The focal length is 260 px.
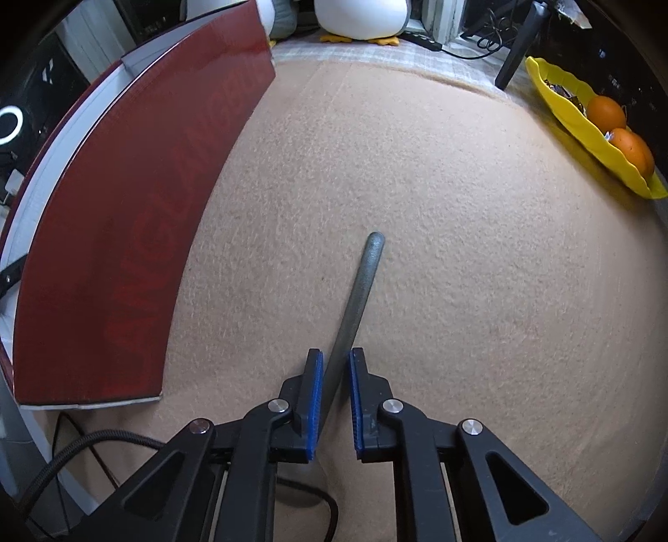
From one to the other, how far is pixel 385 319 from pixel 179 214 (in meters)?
0.135

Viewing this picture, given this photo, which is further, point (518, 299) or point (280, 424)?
point (518, 299)

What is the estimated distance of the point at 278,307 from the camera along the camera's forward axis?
0.136 m

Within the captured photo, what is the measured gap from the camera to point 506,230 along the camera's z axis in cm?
14.0

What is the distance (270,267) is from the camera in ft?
0.466

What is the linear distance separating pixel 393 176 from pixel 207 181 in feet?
0.414

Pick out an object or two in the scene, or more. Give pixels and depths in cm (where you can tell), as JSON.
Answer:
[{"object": "metal spoon", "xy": [354, 301], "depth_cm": 13.3}, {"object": "black cable", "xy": [124, 435]}]

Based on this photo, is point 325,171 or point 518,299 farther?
point 325,171

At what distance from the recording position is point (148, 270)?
4.43 inches

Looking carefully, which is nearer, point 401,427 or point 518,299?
point 401,427

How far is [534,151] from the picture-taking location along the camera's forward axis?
15.8cm

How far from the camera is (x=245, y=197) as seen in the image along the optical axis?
0.156 metres

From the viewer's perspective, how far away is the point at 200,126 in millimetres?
124

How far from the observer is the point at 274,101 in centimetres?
18.4

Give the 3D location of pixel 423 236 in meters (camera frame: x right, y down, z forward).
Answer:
(0.051, -0.031, 0.141)

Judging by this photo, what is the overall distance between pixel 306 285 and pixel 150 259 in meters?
0.089

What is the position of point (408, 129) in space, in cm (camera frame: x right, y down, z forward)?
(5.6, -12.3, 16.5)

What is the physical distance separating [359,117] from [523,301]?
0.178 m
